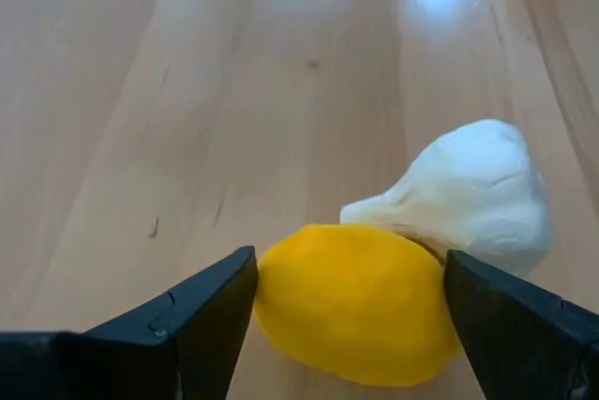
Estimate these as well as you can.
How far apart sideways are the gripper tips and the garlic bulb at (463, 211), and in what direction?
Right 0.038 meters
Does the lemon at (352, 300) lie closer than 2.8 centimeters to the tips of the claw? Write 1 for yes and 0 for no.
1
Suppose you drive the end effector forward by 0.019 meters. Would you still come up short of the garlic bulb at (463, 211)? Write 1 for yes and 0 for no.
0
